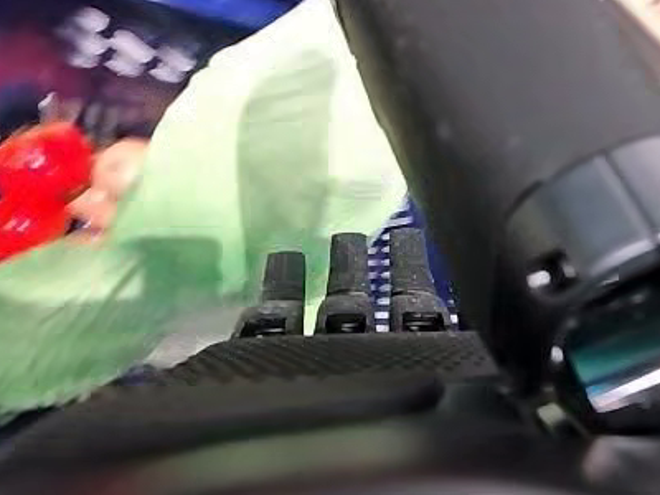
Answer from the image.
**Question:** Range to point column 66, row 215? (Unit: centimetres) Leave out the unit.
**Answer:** 44.1

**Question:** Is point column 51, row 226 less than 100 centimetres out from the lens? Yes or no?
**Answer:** yes

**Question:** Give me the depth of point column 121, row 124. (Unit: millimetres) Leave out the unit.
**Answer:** 415

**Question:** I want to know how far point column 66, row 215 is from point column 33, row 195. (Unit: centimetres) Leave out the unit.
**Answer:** 3.2

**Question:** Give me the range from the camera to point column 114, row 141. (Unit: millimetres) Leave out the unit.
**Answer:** 435

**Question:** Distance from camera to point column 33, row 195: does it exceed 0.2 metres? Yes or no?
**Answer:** yes

